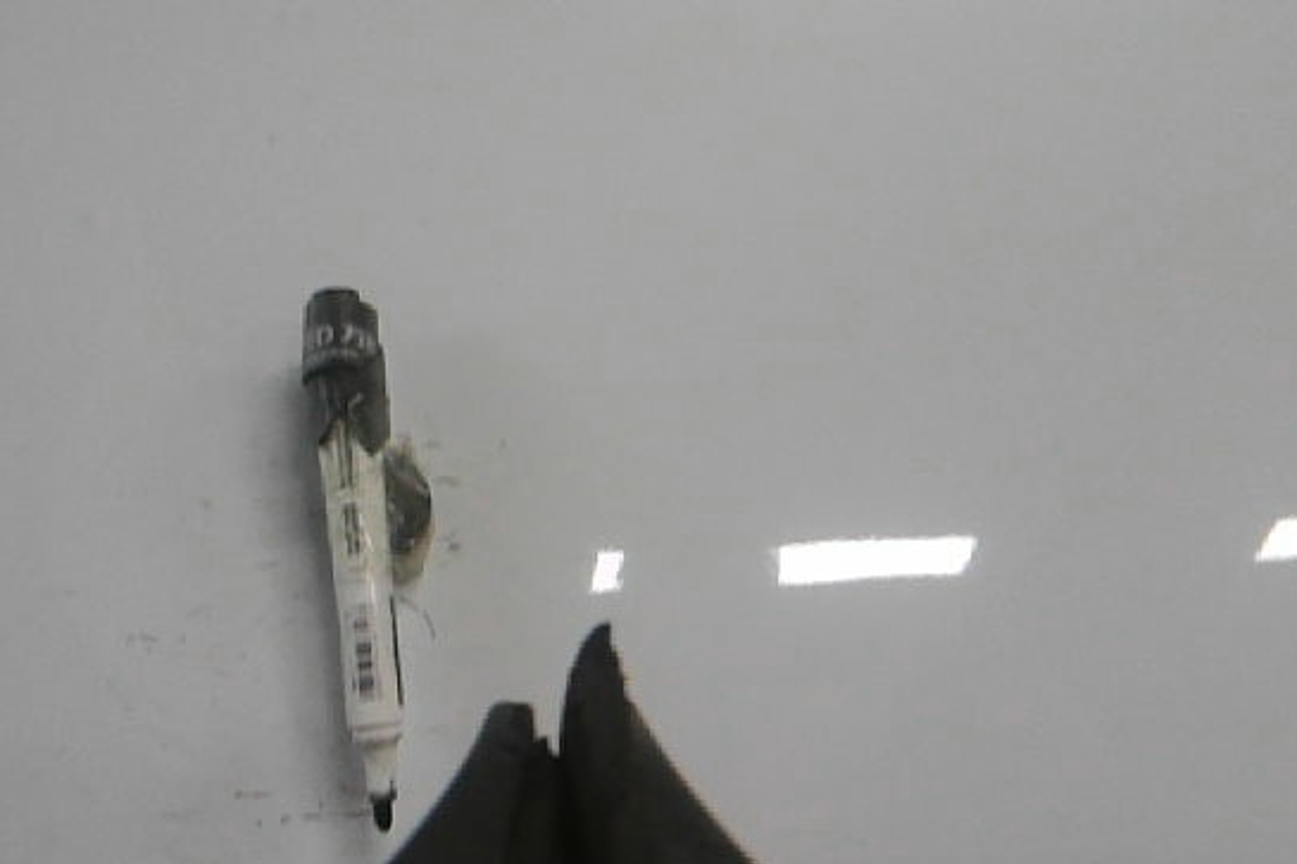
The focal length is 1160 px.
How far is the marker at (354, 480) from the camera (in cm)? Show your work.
Real size ≈ 14.0 cm
Edges: (335, 288), (389, 826)
Apparent size = sqrt((389 - 335)^2 + (826 - 288)^2) = 541 px
Depth = focal length * real size / apparent size = 1160 * 14.0 / 541 = 30.0 cm
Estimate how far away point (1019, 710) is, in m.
0.33
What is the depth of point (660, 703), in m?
0.32
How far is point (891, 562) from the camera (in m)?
0.33
